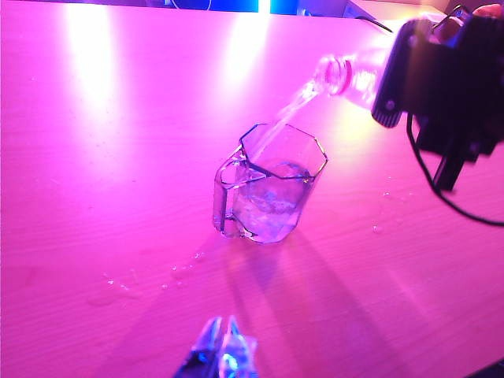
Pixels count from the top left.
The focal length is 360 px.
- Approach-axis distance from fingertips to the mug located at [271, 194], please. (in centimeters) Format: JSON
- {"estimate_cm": 20.5}
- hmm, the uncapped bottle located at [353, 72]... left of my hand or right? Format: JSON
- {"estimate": "right"}
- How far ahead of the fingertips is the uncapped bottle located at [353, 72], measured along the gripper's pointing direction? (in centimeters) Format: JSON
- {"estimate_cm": 26.1}
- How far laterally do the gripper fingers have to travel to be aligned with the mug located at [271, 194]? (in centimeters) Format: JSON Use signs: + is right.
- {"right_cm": 1.8}
